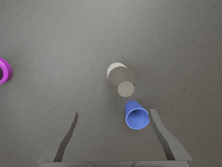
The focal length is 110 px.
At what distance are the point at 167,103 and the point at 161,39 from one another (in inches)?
9.28

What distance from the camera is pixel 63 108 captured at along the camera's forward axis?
426mm

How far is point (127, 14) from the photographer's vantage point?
13.85 inches

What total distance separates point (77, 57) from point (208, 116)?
0.557 m

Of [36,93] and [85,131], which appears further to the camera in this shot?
[85,131]

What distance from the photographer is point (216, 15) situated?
0.364 m

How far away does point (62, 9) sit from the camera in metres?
0.342

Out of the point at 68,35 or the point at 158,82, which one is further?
the point at 158,82

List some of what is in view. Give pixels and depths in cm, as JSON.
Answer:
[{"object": "bottle", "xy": [119, 76], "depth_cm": 23.6}, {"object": "cup", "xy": [136, 115], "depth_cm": 41.9}]

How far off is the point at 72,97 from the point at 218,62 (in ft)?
1.756

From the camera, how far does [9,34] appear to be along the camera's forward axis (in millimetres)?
353

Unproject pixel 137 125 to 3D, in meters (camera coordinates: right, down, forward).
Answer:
(0.089, 0.138, 0.377)

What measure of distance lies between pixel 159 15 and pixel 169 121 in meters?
0.387

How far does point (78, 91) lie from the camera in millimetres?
411

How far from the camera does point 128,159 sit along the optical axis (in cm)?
50.3

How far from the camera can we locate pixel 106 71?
39.6cm

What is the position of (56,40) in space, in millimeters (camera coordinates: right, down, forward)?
(-172, -137, 363)

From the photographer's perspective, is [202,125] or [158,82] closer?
[158,82]
